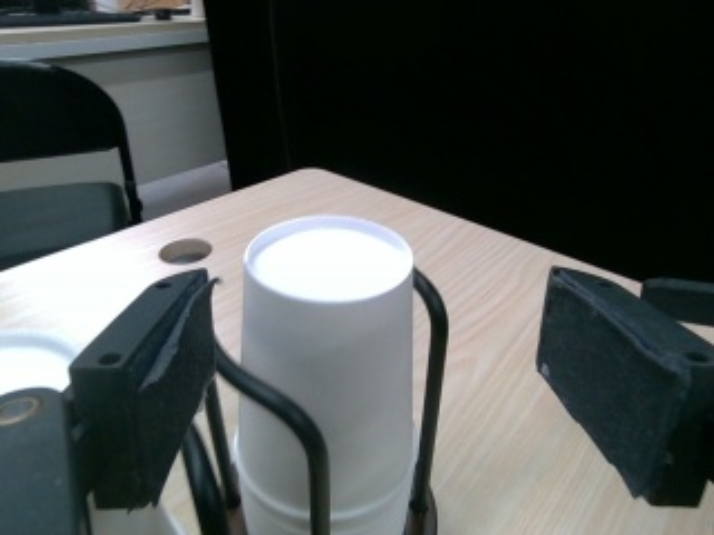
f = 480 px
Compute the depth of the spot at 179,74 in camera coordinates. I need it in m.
around 1.522 m
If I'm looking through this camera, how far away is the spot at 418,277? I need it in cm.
around 18.5 cm
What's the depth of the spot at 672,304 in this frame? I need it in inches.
around 10.7 in
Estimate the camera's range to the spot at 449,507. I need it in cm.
around 24.8 cm
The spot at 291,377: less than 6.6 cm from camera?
no
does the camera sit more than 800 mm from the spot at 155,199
yes
